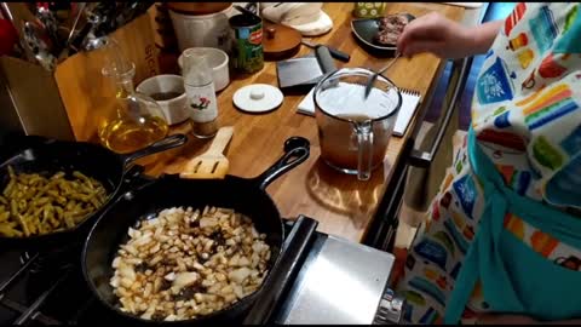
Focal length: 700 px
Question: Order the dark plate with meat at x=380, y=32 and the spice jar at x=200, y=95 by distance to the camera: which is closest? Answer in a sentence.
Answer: The spice jar is the nearer one.

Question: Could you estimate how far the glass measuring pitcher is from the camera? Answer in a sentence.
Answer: It's about 1.103 m away.

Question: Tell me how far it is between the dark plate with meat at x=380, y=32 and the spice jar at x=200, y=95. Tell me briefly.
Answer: Roughly 0.488 m.

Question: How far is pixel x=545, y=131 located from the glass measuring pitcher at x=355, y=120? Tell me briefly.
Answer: Looks like 0.280 m.

